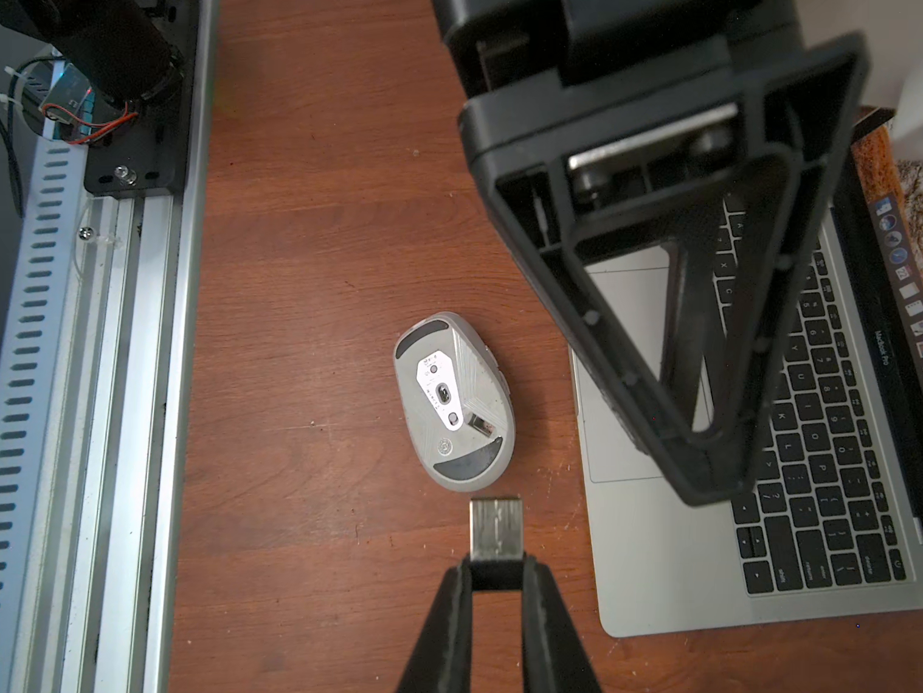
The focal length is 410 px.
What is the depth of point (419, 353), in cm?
25.7
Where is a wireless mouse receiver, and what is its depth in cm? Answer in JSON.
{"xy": [497, 537], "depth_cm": 9.6}
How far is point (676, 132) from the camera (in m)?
0.074
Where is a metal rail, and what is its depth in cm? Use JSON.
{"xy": [92, 379], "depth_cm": 28.8}
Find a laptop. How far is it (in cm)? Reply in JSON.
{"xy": [649, 568], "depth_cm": 25.9}
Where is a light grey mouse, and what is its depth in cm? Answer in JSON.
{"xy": [454, 401], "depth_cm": 24.6}
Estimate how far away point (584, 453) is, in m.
0.273
